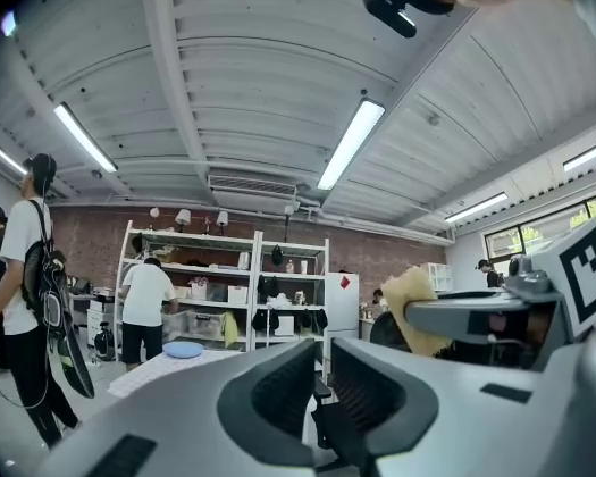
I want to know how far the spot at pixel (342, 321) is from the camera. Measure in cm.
216.7 centimeters

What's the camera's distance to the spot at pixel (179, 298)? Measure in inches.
74.5 inches

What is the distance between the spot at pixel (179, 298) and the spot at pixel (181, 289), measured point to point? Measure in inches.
4.6 inches

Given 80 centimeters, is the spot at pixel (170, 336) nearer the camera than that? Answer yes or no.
no

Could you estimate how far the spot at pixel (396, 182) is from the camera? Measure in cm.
235.5 centimeters

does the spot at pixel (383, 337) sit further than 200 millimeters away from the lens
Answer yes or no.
yes

